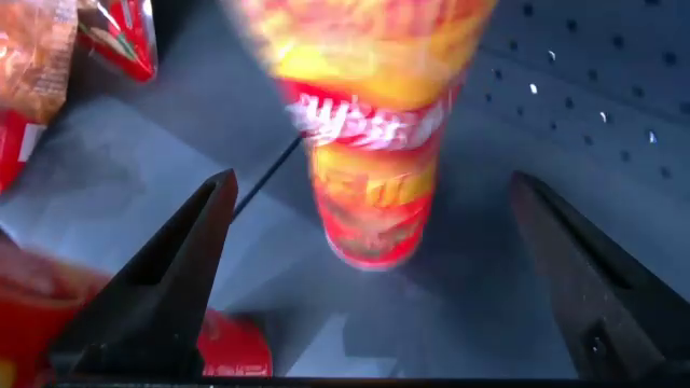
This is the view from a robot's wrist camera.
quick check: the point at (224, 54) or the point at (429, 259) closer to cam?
point at (429, 259)
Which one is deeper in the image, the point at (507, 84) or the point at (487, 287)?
point at (507, 84)
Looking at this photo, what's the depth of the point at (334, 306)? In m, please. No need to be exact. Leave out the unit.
0.22
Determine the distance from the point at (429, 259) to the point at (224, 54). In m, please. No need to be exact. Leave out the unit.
0.26
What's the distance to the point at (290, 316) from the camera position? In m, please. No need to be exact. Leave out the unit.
0.22
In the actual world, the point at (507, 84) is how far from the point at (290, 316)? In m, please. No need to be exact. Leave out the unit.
0.21
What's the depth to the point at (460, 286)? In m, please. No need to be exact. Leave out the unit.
0.22
